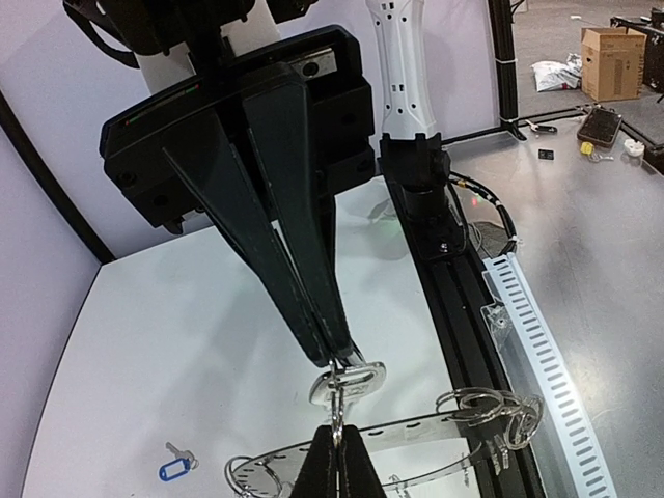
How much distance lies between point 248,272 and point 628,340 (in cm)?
55.6

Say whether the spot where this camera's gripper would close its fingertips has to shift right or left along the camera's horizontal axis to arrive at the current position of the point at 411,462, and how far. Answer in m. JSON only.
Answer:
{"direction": "right", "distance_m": 0.083}

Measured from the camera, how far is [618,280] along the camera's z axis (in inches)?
13.55

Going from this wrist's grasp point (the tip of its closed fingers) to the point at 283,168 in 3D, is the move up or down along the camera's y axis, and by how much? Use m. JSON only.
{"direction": "up", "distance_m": 0.076}

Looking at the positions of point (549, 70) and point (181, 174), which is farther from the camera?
point (549, 70)

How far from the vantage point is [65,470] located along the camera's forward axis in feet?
1.248

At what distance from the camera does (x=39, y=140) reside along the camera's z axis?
59.8 cm

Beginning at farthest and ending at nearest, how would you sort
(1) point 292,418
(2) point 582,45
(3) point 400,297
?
(2) point 582,45 → (3) point 400,297 → (1) point 292,418

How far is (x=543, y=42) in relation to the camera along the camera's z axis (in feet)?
9.394

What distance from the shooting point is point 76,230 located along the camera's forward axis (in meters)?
0.736

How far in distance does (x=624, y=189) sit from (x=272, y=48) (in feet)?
2.005

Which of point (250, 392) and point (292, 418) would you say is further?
point (250, 392)

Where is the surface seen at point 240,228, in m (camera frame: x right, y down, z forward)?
(-0.022, -0.006, 0.090)

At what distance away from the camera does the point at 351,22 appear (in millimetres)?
523

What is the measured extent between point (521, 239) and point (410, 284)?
0.175 metres

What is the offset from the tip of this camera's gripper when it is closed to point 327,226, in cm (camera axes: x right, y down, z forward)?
(-0.1, -6.2, 3.5)

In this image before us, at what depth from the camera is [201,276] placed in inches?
24.24

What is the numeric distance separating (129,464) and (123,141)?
0.471 meters

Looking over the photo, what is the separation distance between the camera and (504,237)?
0.462 metres

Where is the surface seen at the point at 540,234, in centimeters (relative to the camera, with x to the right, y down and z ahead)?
(30.6, -2.2, 44.2)

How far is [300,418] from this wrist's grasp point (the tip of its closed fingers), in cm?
31.1

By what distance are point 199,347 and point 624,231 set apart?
65.0cm

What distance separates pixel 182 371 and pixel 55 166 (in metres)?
0.588

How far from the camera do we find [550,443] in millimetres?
259

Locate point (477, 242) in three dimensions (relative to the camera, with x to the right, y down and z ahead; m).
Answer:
(0.217, -0.012, 0.472)

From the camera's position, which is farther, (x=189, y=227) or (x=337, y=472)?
(x=189, y=227)

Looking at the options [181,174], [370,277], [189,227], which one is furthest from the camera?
[189,227]
